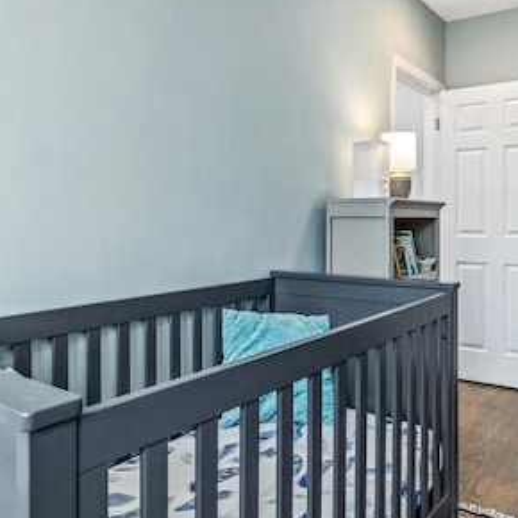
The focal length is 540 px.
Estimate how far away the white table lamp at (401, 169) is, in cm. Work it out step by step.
Edges: (398, 131), (398, 198)
True size: about 33.7 cm
Size in pixels = 198 - 131 = 67 px
Distance = focal length * true size / size in pixels = 540 * 33.7 / 67 = 271.6 cm
